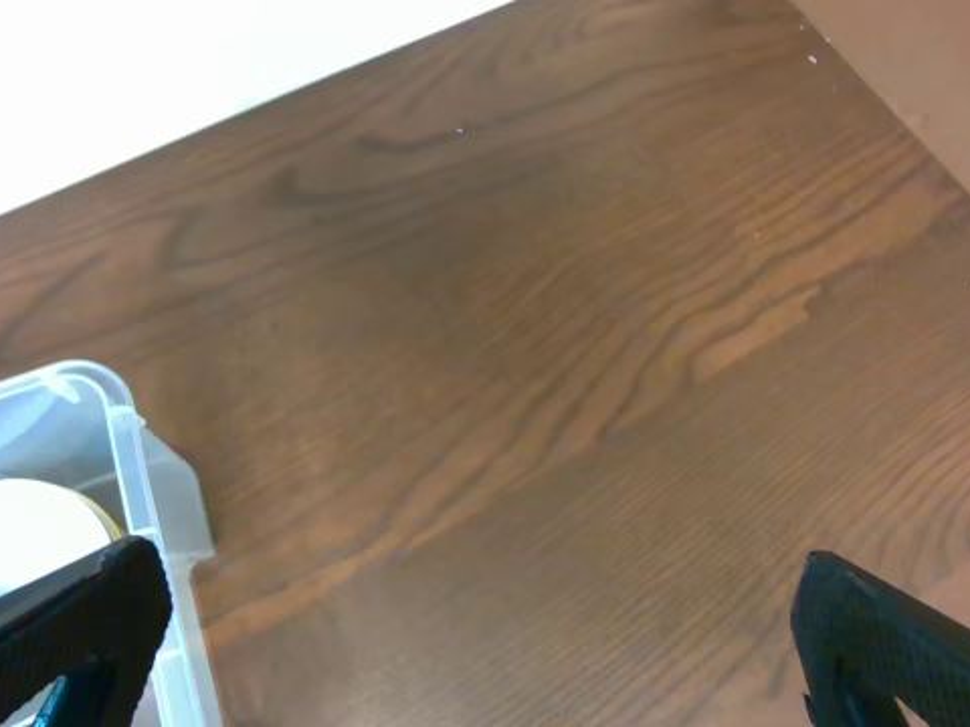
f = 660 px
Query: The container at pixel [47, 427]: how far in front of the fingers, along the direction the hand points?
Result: Something like 19.9 centimeters.
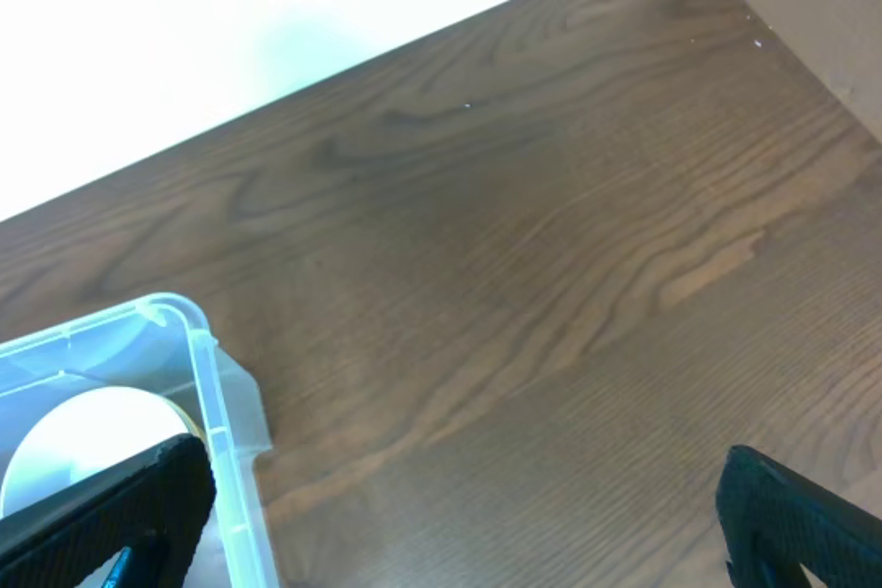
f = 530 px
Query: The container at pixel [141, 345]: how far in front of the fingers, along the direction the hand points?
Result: Something like 20.3 centimeters.
